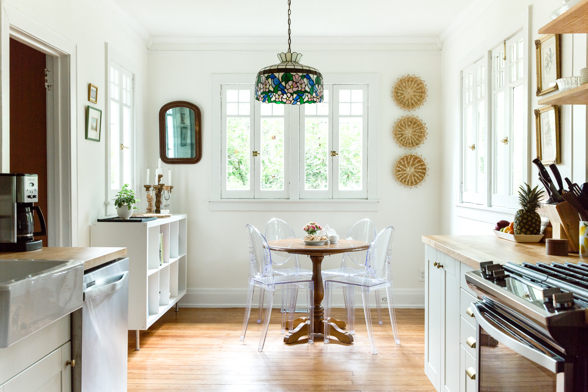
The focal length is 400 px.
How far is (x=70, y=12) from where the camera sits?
270 centimetres

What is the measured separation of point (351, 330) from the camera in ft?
10.9

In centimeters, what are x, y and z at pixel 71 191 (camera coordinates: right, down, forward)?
(-148, -3, 269)

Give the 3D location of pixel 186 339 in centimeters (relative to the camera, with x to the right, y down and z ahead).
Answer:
(-85, 113, 320)

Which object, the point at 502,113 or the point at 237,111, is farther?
the point at 237,111

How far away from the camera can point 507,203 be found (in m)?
2.75

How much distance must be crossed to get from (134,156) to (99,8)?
4.18 ft

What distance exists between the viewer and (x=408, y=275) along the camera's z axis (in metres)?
4.11

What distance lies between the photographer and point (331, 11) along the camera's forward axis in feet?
11.2

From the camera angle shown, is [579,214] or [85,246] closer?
[579,214]

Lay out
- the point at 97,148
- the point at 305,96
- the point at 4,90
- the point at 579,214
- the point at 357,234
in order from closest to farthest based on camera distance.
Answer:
the point at 579,214 < the point at 4,90 < the point at 305,96 < the point at 97,148 < the point at 357,234

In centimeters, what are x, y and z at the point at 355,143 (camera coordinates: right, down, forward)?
(63, -53, 410)

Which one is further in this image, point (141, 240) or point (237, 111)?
point (237, 111)

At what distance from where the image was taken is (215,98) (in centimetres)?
409

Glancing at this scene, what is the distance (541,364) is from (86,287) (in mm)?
1508

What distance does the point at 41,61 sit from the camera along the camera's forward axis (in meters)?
2.74

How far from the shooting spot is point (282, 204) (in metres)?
4.09

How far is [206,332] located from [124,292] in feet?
5.42

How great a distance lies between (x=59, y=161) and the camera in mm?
2645

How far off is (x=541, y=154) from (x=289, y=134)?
231cm

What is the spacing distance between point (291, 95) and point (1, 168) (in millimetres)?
1624

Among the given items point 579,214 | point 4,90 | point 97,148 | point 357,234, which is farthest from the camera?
point 357,234

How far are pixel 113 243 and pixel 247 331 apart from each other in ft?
4.24
